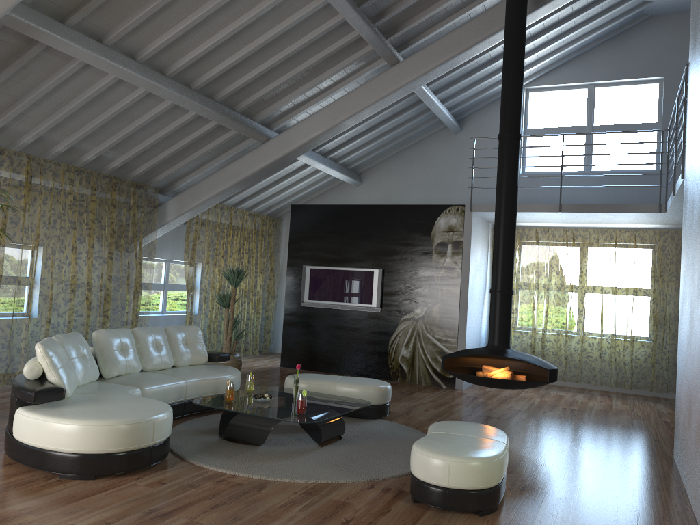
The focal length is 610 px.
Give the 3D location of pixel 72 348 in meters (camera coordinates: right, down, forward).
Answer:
(-2.25, 0.70, 4.90)

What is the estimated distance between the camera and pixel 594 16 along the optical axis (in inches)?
345

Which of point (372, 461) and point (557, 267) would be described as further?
point (557, 267)

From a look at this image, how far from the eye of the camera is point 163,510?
3377 millimetres

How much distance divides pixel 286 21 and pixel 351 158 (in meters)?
4.26

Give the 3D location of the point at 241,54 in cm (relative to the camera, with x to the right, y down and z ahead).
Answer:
(-117, -224, 654)

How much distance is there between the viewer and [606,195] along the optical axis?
943 cm

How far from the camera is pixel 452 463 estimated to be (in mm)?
3578

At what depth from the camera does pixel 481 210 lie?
27.9 feet

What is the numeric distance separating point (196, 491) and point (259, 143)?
592cm

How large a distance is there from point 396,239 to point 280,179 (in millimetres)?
2470

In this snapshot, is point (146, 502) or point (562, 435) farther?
point (562, 435)

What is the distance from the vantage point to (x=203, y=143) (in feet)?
26.7

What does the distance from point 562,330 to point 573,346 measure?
1.47 feet

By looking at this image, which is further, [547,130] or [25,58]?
[547,130]

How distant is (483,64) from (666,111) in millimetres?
2891

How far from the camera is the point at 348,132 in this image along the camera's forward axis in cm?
930

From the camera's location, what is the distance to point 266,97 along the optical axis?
25.0 feet

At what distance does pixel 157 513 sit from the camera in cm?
334

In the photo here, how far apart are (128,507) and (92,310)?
30.7ft

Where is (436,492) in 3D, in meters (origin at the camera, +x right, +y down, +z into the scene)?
(0.51, 1.37, 3.61)

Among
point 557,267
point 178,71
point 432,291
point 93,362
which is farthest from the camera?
point 557,267

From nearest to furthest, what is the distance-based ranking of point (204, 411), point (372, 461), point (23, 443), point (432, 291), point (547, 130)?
point (23, 443)
point (372, 461)
point (204, 411)
point (432, 291)
point (547, 130)
